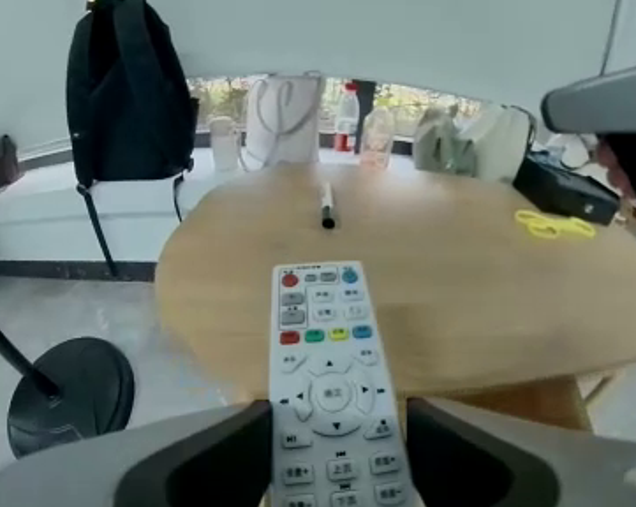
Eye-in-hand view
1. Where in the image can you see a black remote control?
not in the image
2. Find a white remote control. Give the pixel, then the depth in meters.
x=337, y=458, 0.080 meters
